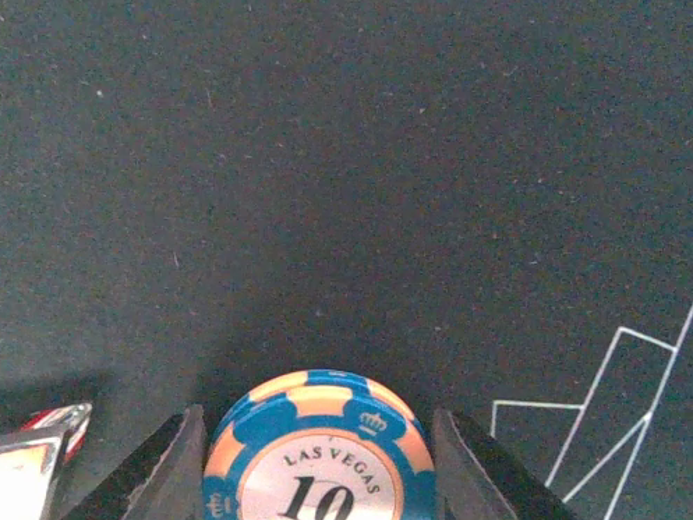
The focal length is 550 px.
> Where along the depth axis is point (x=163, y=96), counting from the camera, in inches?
3.5 in.
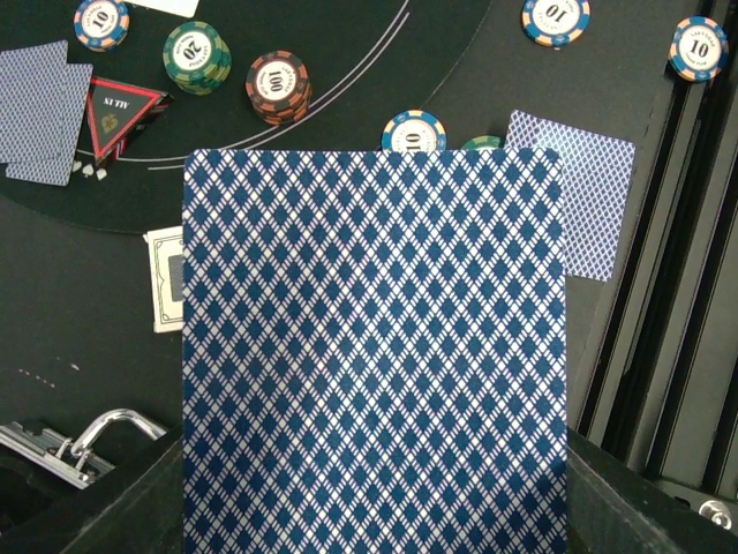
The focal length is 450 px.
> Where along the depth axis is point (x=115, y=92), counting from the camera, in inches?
11.9 in.
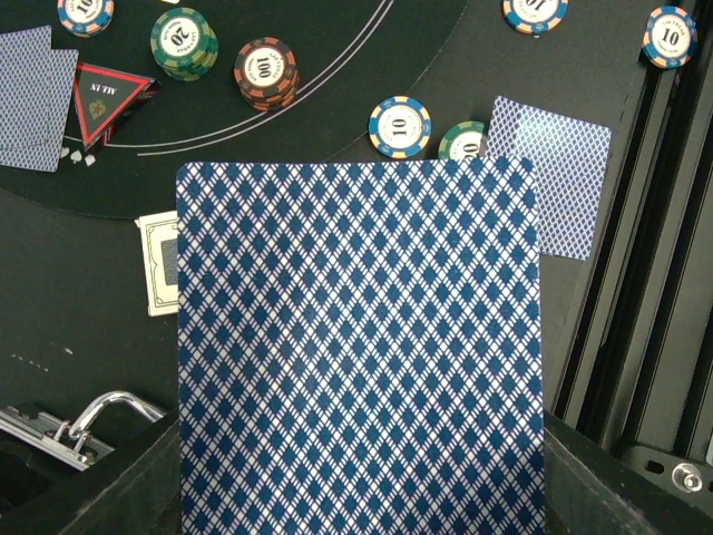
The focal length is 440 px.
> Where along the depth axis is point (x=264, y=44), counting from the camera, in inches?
11.1 in.
